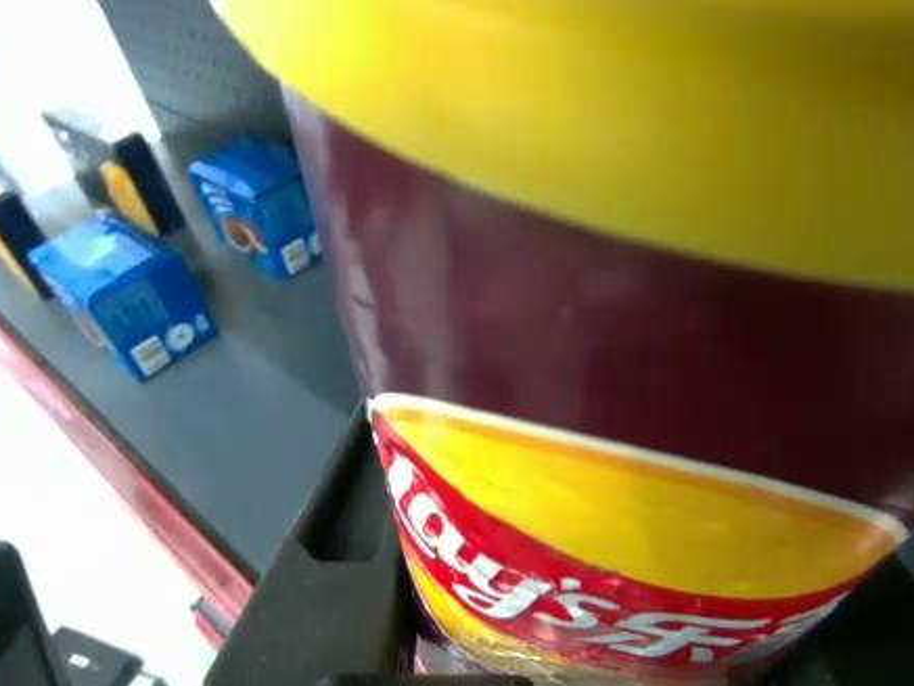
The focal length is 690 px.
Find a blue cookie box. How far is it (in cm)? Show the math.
Position in the image: (120, 279)
Edges: (82, 225), (177, 358)
Size in the image = √((177 - 82)² + (358 - 225)²) = 163 px
True size ≈ 13.5 cm
Depth = focal length · true size / size in the image = 690 · 13.5 / 163 = 57.1 cm
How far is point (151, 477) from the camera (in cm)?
51.4
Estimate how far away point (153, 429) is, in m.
0.55
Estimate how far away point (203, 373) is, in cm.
59.2
